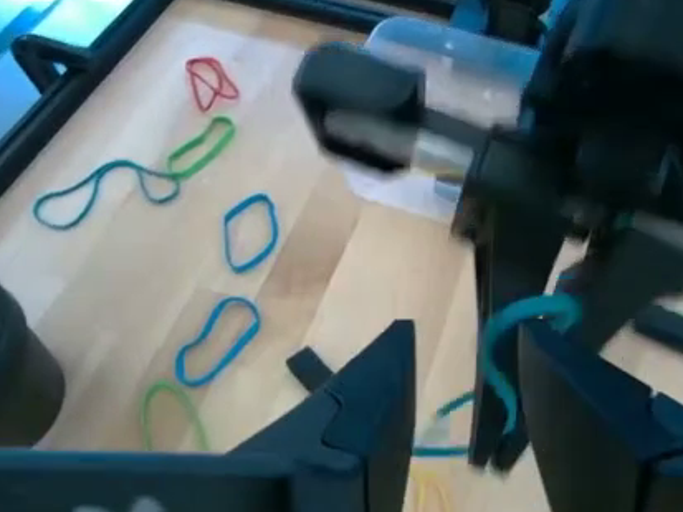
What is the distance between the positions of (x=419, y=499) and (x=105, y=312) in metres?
0.261

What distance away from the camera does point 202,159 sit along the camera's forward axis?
1.578ft

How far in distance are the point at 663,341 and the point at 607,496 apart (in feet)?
1.189

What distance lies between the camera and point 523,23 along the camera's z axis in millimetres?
469

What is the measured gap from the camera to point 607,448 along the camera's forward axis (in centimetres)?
6.3

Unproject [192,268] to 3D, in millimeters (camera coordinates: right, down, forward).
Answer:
(-113, 9, 428)

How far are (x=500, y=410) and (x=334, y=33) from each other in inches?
19.47

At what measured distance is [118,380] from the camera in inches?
15.29

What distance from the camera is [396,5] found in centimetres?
56.1

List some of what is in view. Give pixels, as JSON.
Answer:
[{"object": "band", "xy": [495, 342]}]

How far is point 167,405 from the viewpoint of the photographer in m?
0.377

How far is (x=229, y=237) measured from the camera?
440mm

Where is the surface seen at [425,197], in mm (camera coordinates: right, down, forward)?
(70, -48, 437)

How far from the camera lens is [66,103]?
1.677 ft

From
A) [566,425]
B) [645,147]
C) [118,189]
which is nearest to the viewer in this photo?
[566,425]

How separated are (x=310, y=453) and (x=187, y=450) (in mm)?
335

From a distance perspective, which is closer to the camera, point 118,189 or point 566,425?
point 566,425

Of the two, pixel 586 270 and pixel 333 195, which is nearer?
pixel 586 270
